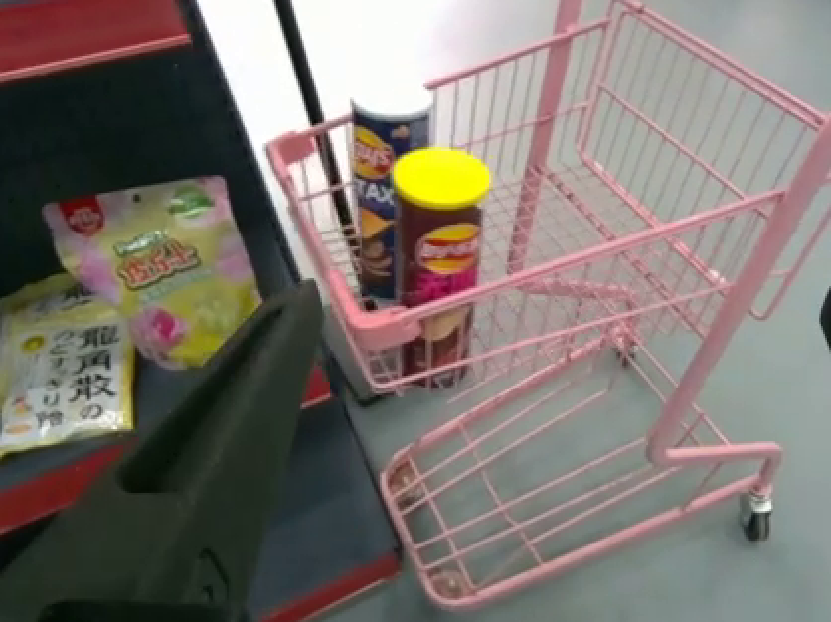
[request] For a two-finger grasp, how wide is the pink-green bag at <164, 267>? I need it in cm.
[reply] The estimated width of the pink-green bag at <164, 267> is 15.5 centimetres.
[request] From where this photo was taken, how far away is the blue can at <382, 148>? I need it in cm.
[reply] In this image, the depth of the blue can at <382, 148> is roughly 55.6 centimetres.
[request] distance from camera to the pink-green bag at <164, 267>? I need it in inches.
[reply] The pink-green bag at <164, 267> has a depth from the camera of 26.7 inches.
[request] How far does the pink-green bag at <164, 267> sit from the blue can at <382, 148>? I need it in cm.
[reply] A straight line from the blue can at <382, 148> to the pink-green bag at <164, 267> would be 29.1 centimetres long.
